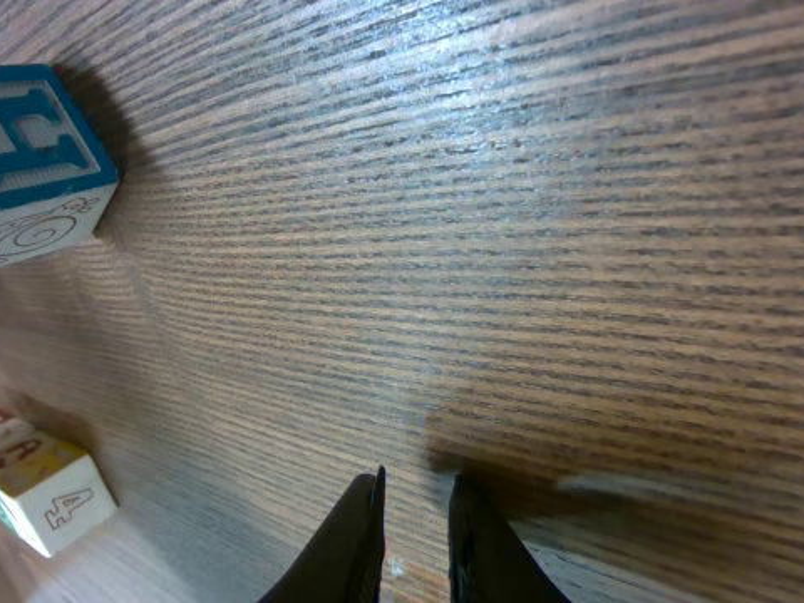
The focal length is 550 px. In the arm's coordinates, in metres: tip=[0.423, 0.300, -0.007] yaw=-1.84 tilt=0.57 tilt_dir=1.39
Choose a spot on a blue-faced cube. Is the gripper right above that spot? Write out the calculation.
Blue-faced cube: at (0, 170)
Going straight down, the gripper lands at: (436, 477)
Error right in the image ≈ -0.085 m
Error up in the image ≈ 0.049 m
Image right, in the arm's axes = (cos(yaw), sin(yaw)) = (cos(-1.84), sin(-1.84)) = (-0.266, -0.964)
Image up, in the arm's axes = (-sin(yaw), cos(yaw)) = (0.964, -0.266)
Move = error right × image right + error up × image up = -0.085 × (-0.266, -0.964) + 0.049 × (0.964, -0.266) = (0.070, 0.069) m
New position = tip + move = (0.423, 0.300) + (0.070, 0.069) = (0.493, 0.369) m
Distance to move = √(0.070² + 0.069²) = 0.098 m
Lined up (within 0.02 m)? 0.098 ≥ 0.02, so no
